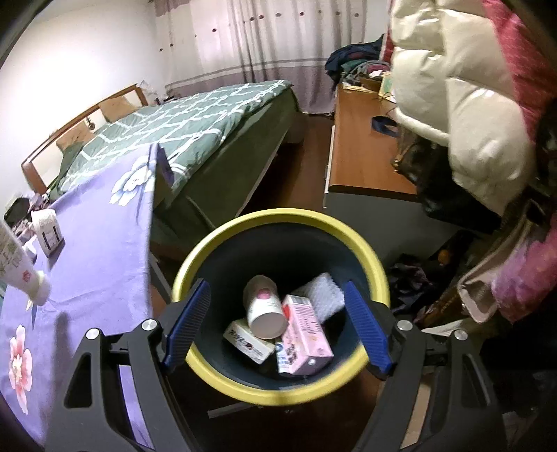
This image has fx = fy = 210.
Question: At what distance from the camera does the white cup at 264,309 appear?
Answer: 28.5 centimeters.

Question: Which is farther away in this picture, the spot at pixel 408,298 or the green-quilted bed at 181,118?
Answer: The green-quilted bed at 181,118.

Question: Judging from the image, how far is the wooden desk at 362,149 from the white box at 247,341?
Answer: 64.3 centimeters.

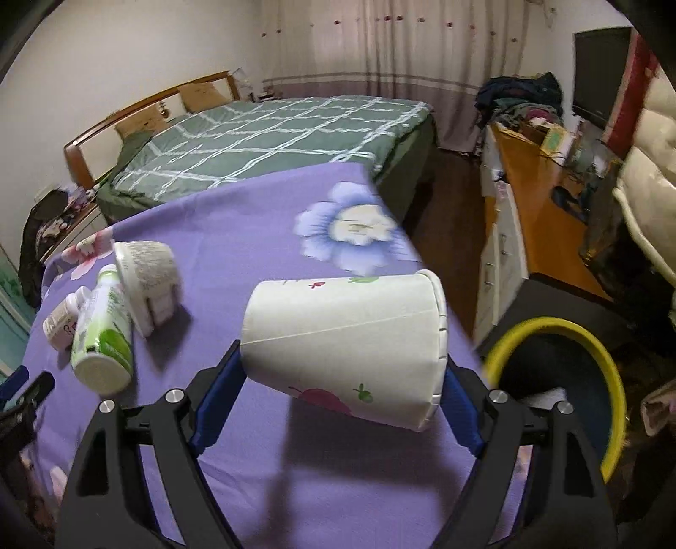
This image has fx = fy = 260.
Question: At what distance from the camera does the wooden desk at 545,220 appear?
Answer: 56.4 centimeters.

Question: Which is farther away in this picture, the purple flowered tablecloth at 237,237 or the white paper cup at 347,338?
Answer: The purple flowered tablecloth.

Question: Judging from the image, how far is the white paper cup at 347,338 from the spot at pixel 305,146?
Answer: 101.0 centimeters.

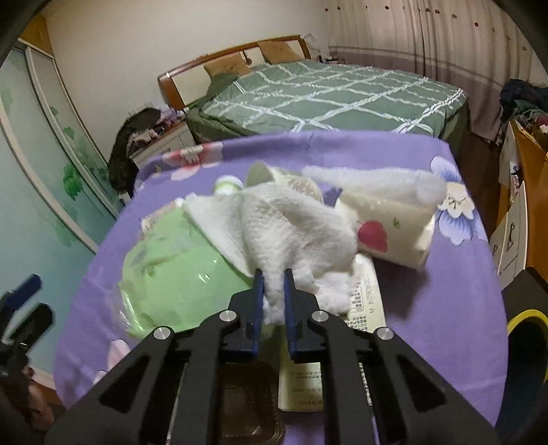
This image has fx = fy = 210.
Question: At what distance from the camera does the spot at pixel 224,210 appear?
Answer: 16.3 centimeters.

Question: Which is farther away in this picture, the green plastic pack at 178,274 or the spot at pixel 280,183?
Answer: The spot at pixel 280,183.

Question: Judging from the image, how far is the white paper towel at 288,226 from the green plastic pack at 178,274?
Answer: 8.4 centimeters.

